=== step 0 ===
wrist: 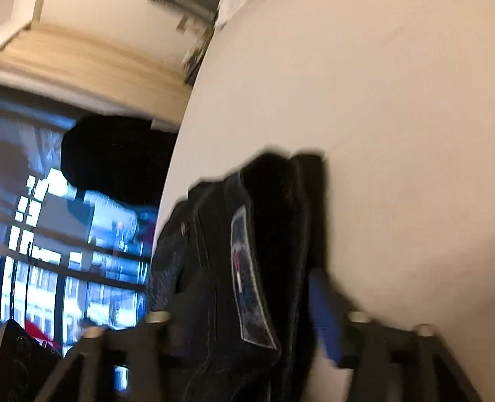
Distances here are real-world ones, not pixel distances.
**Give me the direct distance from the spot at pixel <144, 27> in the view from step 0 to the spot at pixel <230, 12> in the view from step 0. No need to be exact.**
Estimated: 4 feet.

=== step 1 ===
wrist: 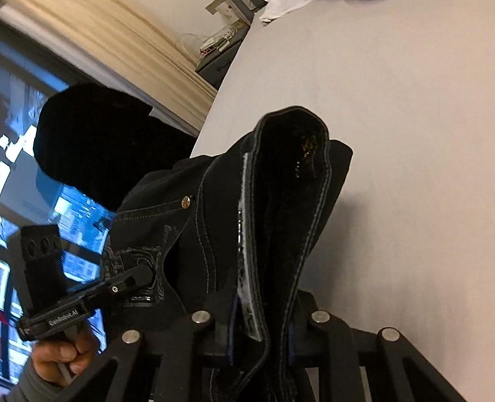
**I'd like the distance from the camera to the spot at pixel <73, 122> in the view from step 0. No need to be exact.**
Approximately 5 feet.

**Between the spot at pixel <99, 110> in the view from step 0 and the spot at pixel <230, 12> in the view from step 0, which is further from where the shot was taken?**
Probably the spot at pixel <99, 110> in the view from step 0.

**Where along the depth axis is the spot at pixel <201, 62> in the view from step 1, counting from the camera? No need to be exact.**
Close to 5 feet.

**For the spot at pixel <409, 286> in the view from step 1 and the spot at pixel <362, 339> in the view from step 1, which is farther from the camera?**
The spot at pixel <409, 286> in the view from step 1 lies farther out.

